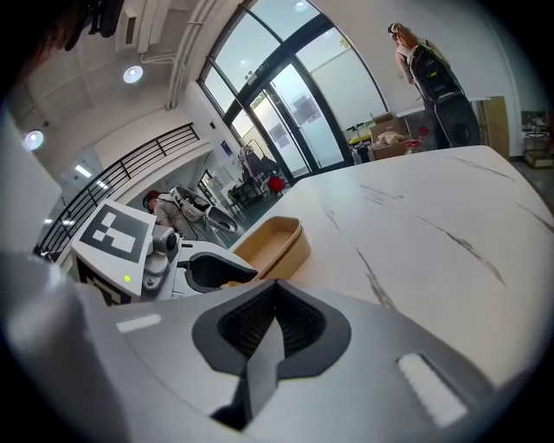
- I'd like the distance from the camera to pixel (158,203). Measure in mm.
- 1011 mm.
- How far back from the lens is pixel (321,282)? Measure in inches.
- 6.6 in.
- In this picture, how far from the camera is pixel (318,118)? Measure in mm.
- 2142 mm.
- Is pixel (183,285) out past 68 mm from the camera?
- Yes.
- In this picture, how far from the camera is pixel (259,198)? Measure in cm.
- 380.1 cm.
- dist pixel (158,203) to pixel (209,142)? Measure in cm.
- 378.8 cm.
